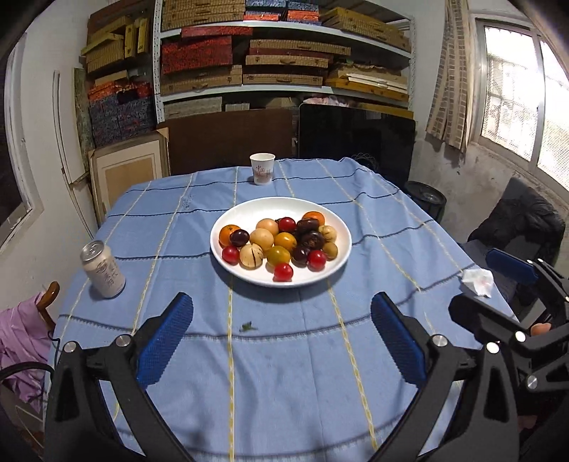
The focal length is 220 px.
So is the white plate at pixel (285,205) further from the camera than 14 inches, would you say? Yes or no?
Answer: yes
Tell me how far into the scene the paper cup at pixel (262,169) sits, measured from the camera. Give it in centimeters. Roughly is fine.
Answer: 60 centimeters
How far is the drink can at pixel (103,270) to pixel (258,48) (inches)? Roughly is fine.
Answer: 59 inches
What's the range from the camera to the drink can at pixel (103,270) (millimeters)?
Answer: 266 millimeters
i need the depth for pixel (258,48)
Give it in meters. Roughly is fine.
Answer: 1.04 meters
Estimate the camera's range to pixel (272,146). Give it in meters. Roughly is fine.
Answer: 1.39 meters
